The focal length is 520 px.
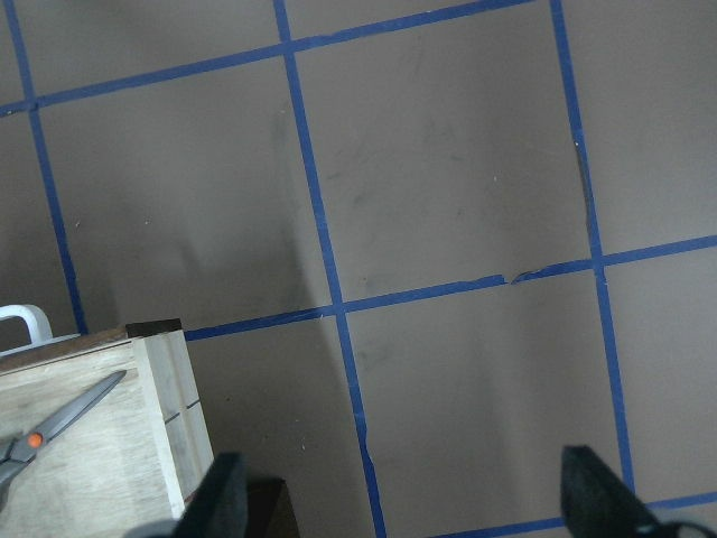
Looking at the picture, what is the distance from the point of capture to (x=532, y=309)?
47.2cm

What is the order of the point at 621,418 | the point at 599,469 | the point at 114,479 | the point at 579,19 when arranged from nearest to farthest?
the point at 599,469 → the point at 114,479 → the point at 579,19 → the point at 621,418

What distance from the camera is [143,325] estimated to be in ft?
1.100

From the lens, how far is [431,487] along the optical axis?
49.2 centimetres

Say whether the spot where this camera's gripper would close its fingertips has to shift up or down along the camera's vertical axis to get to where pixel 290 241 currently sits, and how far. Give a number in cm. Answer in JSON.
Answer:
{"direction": "up", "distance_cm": 8.5}

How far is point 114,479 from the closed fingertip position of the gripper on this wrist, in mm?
306

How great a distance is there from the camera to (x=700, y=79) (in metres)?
0.447

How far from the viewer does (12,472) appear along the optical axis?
0.381m

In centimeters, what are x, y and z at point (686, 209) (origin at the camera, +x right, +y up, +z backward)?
(28.8, 5.5, -45.8)

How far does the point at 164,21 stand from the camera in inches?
18.15

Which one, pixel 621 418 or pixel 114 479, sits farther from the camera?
pixel 621 418

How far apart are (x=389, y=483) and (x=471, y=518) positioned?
3.33 inches

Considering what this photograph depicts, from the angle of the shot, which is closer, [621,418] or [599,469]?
[599,469]

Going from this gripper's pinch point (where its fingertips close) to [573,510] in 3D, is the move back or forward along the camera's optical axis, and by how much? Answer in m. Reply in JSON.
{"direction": "back", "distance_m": 0.022}

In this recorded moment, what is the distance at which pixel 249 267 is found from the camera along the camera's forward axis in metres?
0.479

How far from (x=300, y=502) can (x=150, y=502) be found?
0.164m

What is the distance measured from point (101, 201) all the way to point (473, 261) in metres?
0.345

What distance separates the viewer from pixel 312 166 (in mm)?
468

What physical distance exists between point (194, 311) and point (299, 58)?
0.813 ft

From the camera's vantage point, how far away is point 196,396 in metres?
0.384

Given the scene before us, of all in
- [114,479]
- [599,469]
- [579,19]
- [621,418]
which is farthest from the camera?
[621,418]

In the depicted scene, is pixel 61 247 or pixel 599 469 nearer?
pixel 599 469

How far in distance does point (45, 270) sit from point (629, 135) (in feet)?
1.787

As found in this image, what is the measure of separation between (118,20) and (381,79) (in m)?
0.241

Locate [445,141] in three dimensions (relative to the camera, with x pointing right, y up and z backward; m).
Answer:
(0.076, 0.115, -0.461)

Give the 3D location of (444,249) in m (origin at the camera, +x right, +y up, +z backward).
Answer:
(0.076, 0.020, -0.470)

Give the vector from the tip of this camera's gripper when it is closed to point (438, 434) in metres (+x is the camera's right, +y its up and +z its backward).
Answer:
(0.061, -0.095, -0.327)
